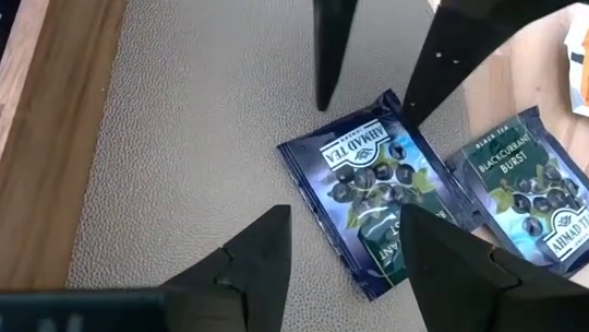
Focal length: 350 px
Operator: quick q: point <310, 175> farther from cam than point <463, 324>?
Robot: yep
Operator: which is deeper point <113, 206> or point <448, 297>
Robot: point <113, 206>
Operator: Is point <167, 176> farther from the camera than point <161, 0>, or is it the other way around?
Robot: point <161, 0>
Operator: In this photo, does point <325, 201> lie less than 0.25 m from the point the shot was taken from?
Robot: yep
